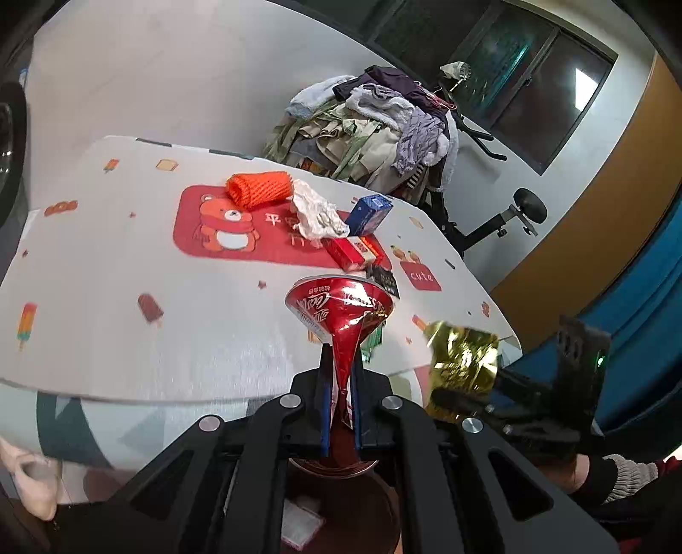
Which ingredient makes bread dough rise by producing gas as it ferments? Yeast
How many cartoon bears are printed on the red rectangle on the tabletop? One bear
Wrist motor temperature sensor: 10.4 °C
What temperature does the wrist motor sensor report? 10.4 °C
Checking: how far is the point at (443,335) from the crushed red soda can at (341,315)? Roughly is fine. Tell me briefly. 148 millimetres
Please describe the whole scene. A black gripper holds a crushed red can above a round bin, next to a white table with cartoon prints and a few small items on it. Another gripper on the right has a shiny gold wrapper. Behind the table there is a large pile of clothes beneath a dark window, and a blue curtain hangs on the right.
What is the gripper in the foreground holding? It is holding a crushed red soda can.
